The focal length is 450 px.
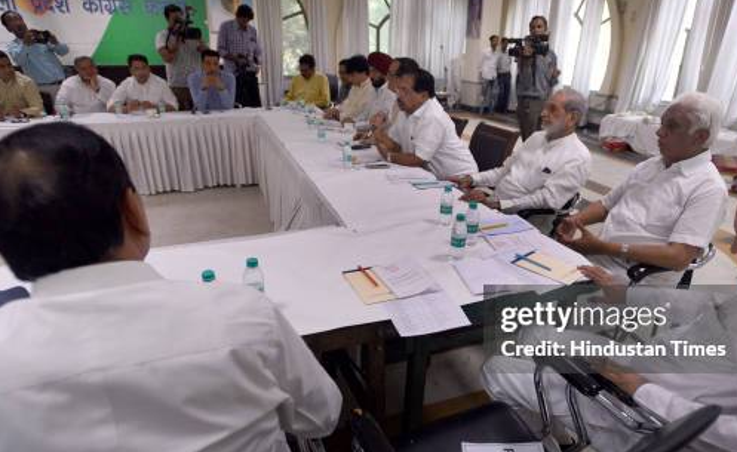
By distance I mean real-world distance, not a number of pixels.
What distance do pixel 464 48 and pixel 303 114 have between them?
6.40 meters

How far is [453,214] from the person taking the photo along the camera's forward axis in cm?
204

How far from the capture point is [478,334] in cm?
140

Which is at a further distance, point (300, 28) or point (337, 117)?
point (300, 28)

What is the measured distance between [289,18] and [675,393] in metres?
8.78

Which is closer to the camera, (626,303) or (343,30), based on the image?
(626,303)

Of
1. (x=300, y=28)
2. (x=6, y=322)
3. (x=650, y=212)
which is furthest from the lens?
(x=300, y=28)

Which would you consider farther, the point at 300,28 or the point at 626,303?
the point at 300,28

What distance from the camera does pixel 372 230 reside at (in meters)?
1.90

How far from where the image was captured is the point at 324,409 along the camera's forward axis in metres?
0.92

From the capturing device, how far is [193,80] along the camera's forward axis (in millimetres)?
4709

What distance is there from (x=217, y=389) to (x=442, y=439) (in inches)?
28.9

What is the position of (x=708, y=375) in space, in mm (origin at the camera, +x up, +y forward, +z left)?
(-375, 1060, -851)

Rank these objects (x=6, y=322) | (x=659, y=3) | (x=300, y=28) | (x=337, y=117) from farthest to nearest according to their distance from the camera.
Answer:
(x=300, y=28) > (x=659, y=3) > (x=337, y=117) > (x=6, y=322)

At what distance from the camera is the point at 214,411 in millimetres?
660

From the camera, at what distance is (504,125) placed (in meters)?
8.32

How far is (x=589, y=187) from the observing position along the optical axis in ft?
15.3

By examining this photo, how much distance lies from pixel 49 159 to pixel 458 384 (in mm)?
1792

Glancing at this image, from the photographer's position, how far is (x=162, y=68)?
24.6 ft

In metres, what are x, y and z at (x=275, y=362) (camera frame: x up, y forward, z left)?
(-0.22, 0.75, 0.15)

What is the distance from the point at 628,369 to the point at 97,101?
17.0 ft

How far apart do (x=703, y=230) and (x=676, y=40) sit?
5913 mm

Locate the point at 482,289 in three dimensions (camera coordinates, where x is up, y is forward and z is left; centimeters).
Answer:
(-21, 142, -37)
